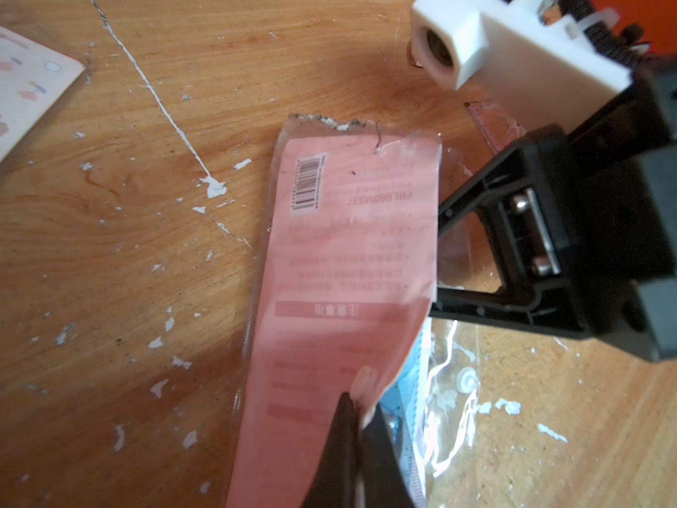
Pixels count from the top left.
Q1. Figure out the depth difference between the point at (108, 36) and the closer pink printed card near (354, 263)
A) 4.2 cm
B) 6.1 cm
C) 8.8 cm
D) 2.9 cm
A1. B)

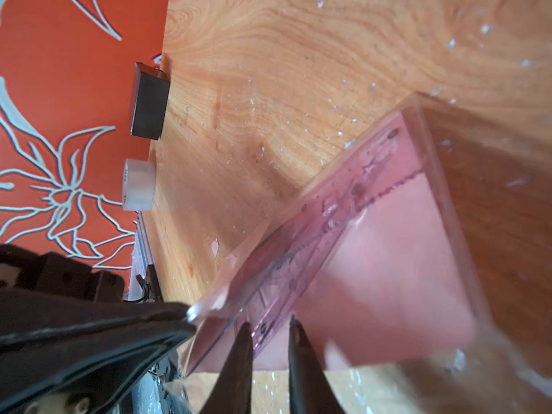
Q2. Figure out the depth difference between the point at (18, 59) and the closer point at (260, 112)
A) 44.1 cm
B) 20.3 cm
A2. B)

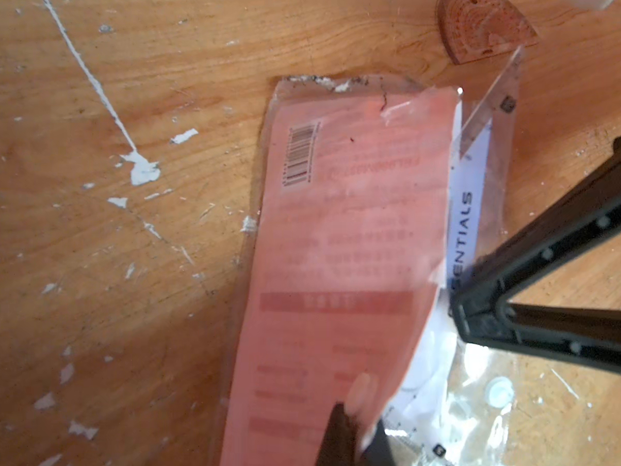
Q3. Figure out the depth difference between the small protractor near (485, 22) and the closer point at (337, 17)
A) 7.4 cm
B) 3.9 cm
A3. B)

